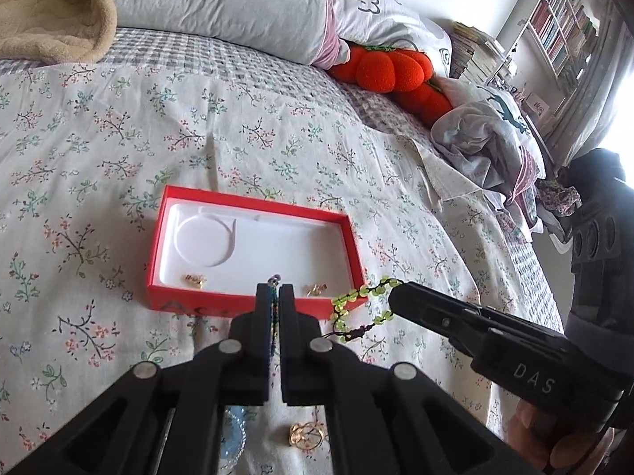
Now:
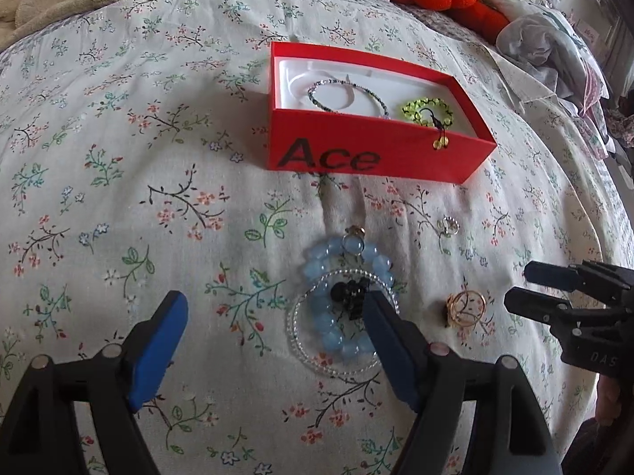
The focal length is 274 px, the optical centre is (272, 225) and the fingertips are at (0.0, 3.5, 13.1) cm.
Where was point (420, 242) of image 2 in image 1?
[274, 382]
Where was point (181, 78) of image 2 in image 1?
[93, 188]
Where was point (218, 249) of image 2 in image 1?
[110, 375]
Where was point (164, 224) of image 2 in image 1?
[71, 352]
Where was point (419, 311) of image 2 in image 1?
[266, 434]
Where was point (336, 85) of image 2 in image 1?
[221, 232]
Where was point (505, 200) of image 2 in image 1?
[383, 327]
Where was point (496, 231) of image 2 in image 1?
[364, 361]
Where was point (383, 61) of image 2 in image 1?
[273, 205]
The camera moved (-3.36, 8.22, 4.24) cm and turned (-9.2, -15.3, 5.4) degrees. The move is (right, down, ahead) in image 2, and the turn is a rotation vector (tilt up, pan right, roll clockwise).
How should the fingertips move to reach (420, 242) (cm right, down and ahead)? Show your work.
Same point in image 1: (274, 382)
Lens distortion: too large to triangulate
Depth ≈ 16.9 cm
Right of the camera ≈ 10.2 cm
Down from the camera ≈ 1.2 cm
From the fingertips = (right, down, depth) − fingertips = (10.2, 1.2, 16.9) − (0.0, 3.5, 13.1) = (10.2, -2.3, 3.8) cm
If I closed now, would that point be between the fingertips? no
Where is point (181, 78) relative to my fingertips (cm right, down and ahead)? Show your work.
Same point in image 1: (93, 188)
Lens distortion: too large to triangulate
Depth ≈ 23.9 cm
Right of the camera ≈ -9.3 cm
Down from the camera ≈ -14.9 cm
From the fingertips = (right, down, depth) − fingertips = (-9.3, -14.9, 23.9) − (0.0, 3.5, 13.1) = (-9.3, -18.4, 10.8) cm
If I closed now, would that point be between the fingertips? no
